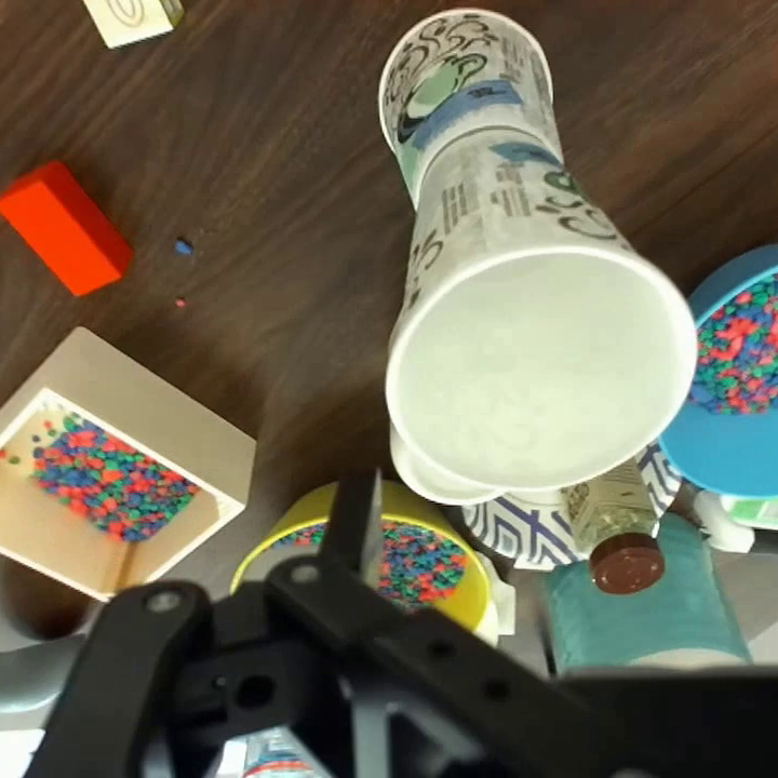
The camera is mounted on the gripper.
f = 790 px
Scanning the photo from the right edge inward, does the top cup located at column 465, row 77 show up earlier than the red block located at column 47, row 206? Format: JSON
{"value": "yes"}
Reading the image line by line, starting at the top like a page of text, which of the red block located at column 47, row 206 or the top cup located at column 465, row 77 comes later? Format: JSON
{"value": "the red block"}
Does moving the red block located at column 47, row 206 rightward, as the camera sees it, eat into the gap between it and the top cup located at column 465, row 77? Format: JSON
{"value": "yes"}
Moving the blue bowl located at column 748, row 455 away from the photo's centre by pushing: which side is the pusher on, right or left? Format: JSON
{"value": "left"}
